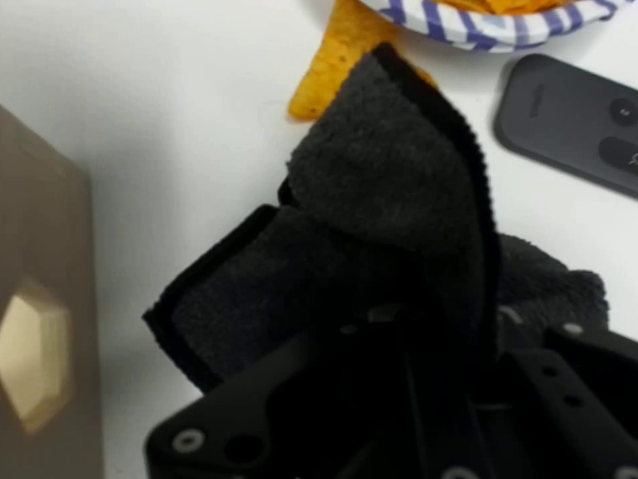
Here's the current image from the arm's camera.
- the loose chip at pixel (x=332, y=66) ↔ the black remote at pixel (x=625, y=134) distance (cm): 12.7
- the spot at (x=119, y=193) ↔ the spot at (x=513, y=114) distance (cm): 16.4
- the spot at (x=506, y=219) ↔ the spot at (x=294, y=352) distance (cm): 12.6
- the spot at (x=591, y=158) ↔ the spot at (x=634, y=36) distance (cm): 6.8
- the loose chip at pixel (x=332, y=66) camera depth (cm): 20.7
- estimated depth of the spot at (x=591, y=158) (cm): 19.9
